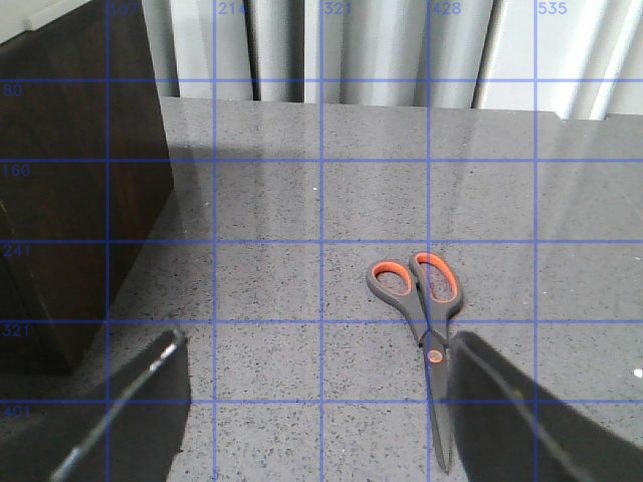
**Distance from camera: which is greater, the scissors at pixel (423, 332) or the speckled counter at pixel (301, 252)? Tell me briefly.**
The speckled counter is the farther one.

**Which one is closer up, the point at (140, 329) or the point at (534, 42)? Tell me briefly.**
Looks like the point at (140, 329).

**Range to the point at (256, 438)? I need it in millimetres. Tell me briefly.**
309 millimetres, roughly.

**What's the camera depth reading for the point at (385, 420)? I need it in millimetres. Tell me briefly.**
Approximately 321 millimetres.

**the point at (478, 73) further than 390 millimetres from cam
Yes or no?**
yes

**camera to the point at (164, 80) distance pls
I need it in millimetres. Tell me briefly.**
748 millimetres or so.

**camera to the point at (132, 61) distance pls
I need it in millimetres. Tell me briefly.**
Estimated at 405 millimetres.

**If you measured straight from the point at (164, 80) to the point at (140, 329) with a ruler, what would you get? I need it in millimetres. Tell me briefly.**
About 490 millimetres.

